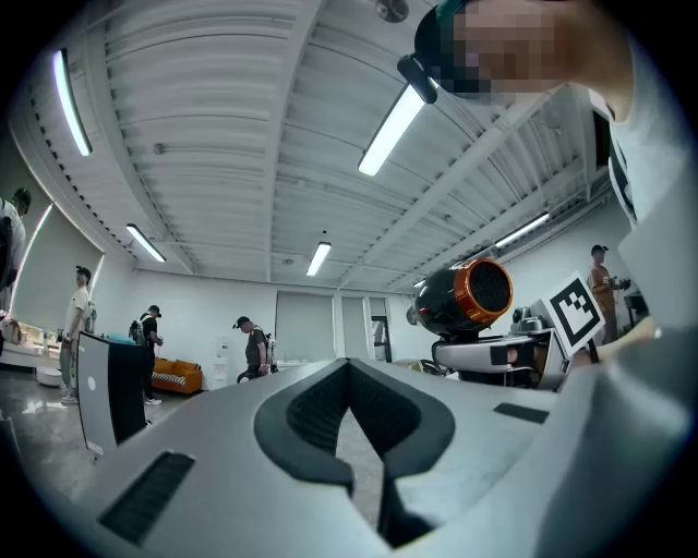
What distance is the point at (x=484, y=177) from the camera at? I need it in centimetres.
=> About 165.2 centimetres.
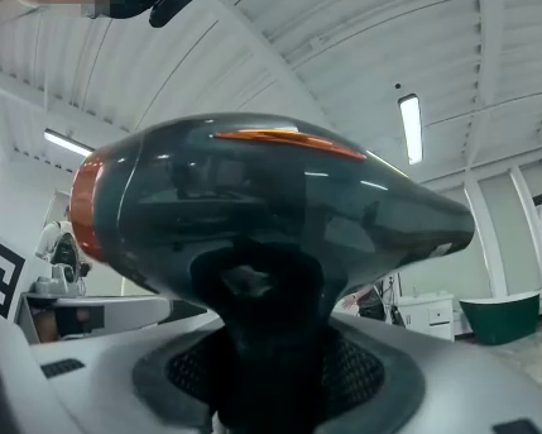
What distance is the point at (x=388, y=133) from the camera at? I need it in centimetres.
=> About 213.4 centimetres.
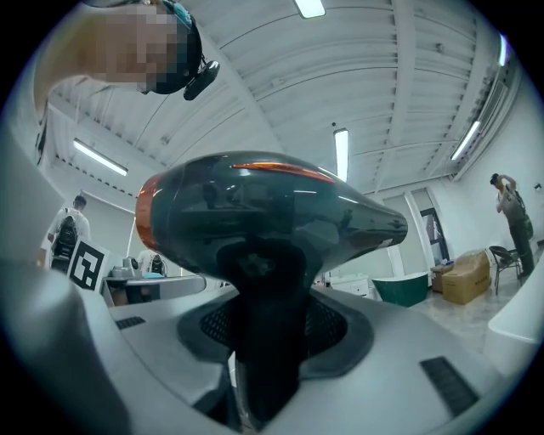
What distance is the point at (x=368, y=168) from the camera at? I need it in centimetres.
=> About 234.6 centimetres.
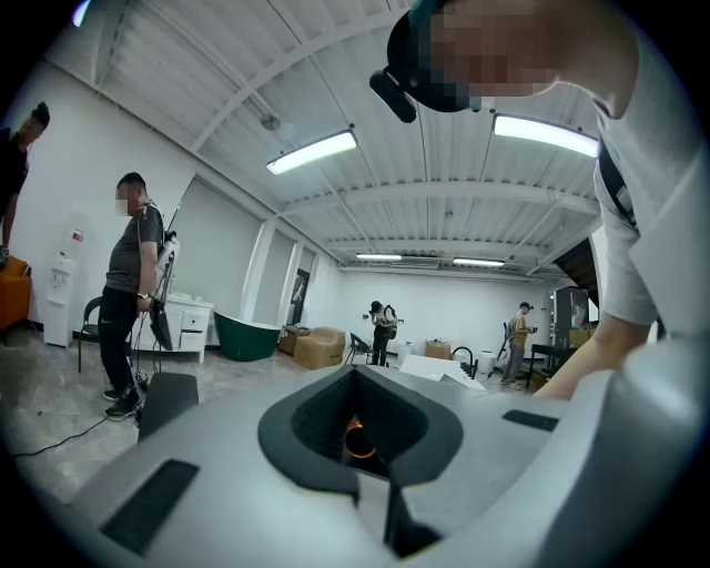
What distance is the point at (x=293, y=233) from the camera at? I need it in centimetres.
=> About 376.4 centimetres.
